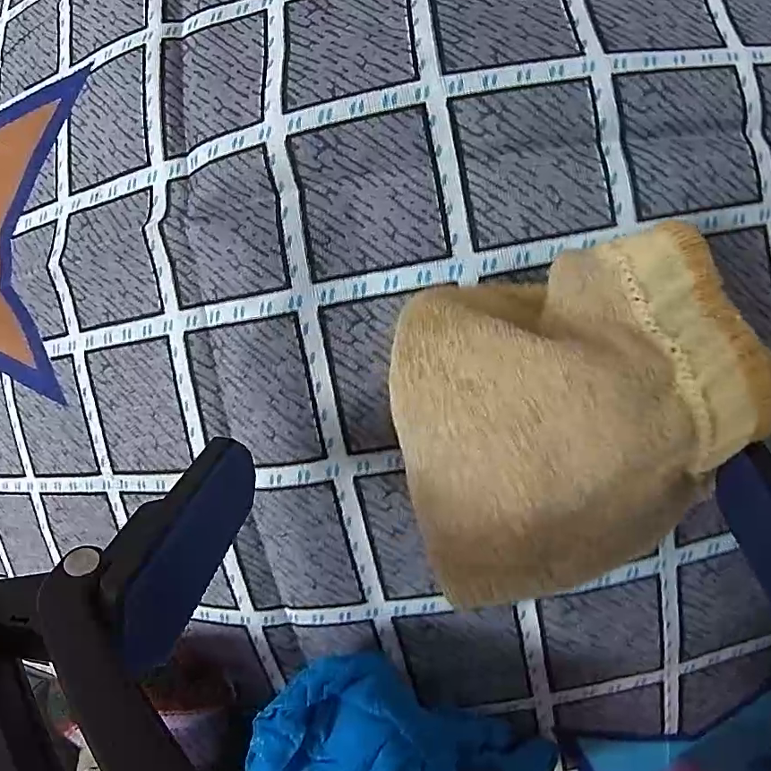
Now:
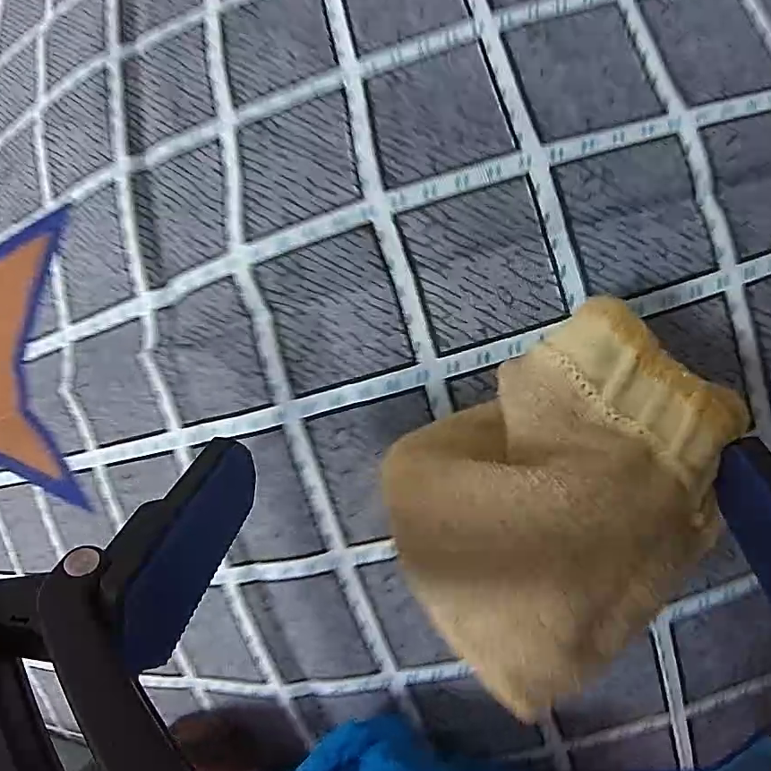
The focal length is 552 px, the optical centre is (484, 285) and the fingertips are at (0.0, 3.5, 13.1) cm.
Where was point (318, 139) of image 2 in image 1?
[374, 20]
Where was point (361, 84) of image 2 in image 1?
out of view
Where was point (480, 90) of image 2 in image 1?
out of view
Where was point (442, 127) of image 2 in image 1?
[507, 23]
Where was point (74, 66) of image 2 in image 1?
out of view
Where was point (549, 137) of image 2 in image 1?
[612, 48]
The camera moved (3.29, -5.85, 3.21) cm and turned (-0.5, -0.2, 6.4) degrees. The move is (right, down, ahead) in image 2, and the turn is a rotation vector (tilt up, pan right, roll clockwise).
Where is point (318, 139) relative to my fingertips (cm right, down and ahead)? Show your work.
Same point in image 1: (374, 20)
Lens distortion: too large to triangulate
Estimated depth ~ 13.9 cm
Right of the camera ~ -4.4 cm
Down from the camera ~ -3.9 cm
From the fingertips = (right, down, depth) - fingertips = (-4.4, -3.9, 13.9) - (0.0, 3.5, 13.1) = (-4.4, -7.4, 0.8) cm
Between the fingers? no
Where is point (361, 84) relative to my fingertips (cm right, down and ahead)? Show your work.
Same point in image 1: out of view, so can't triangulate
Estimated depth ~ 13.9 cm
Right of the camera ~ -3.3 cm
Down from the camera ~ -5.4 cm
From the fingertips = (right, down, depth) - fingertips = (-3.3, -5.4, 13.9) - (0.0, 3.5, 13.1) = (-3.3, -8.9, 0.8) cm
Between the fingers? no
